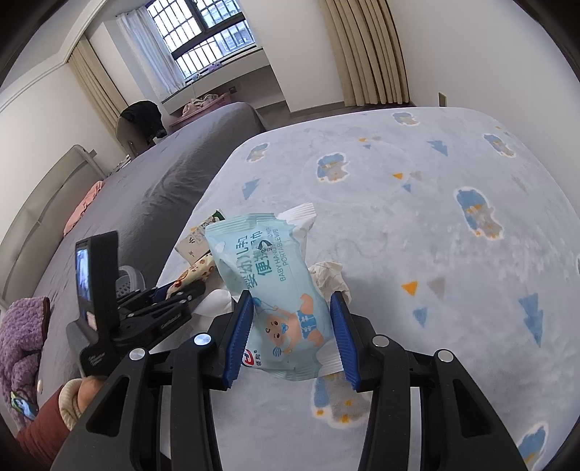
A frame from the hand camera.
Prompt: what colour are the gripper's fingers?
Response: black with dark blue tips

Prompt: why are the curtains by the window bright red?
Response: they aren't red, the curtains are beige.

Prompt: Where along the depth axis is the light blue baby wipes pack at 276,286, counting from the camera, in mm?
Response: 115 millimeters

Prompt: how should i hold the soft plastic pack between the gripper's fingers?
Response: grip it gently across its sides so you don't crush or tear the soft packaging.

